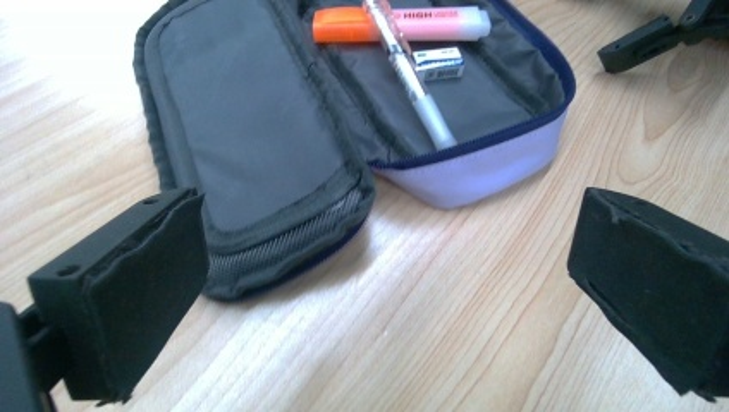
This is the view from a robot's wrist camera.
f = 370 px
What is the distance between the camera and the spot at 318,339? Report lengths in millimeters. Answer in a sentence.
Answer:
Relative to the camera, the spot at 318,339 sits at a depth of 172 millimeters.
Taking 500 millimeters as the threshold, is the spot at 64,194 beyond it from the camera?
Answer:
No.
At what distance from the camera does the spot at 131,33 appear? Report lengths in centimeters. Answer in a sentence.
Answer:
The depth of the spot at 131,33 is 28.0 centimeters.
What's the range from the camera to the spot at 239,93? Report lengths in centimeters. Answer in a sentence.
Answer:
Measured from the camera, the spot at 239,93 is 21.3 centimeters away.
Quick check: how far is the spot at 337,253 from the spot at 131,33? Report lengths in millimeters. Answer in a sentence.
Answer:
As the crow flies, the spot at 337,253 to the spot at 131,33 is 241 millimeters.
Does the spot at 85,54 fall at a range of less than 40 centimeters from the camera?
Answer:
Yes.
